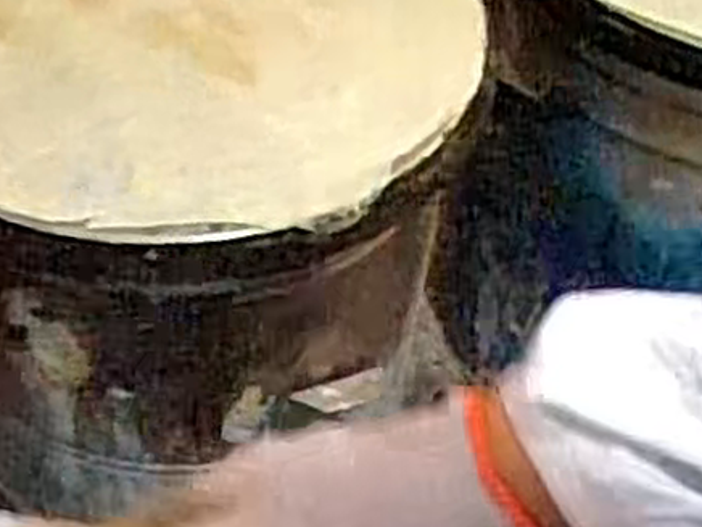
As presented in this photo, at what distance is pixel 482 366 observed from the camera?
112.6cm

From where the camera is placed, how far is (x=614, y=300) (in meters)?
0.464

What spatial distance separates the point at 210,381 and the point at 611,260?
0.367 m

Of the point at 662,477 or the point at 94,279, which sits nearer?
the point at 662,477

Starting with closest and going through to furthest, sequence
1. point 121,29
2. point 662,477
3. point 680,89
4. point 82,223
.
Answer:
point 662,477, point 82,223, point 121,29, point 680,89

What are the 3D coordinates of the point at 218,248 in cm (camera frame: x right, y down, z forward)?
(-6.9, -0.8, 63.5)

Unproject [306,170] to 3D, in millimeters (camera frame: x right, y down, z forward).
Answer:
(-24, -51, 663)

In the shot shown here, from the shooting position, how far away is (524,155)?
3.105 feet

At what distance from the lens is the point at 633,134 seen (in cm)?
85.8

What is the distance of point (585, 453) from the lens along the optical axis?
1.392 feet

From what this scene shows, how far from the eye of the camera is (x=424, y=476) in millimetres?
434

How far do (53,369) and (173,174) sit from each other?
0.608 ft

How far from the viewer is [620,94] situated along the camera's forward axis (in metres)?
0.829

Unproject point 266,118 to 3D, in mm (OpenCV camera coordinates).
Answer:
(-48, -82, 686)

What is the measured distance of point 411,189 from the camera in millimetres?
680

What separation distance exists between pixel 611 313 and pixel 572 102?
43.4cm

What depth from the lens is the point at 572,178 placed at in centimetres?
92.9

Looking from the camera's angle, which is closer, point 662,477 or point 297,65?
point 662,477

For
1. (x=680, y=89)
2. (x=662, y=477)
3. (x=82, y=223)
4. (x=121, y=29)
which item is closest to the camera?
(x=662, y=477)

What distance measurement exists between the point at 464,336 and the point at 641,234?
0.245m

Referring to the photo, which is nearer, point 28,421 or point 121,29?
point 121,29

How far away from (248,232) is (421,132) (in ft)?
0.419

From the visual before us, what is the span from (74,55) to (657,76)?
373mm
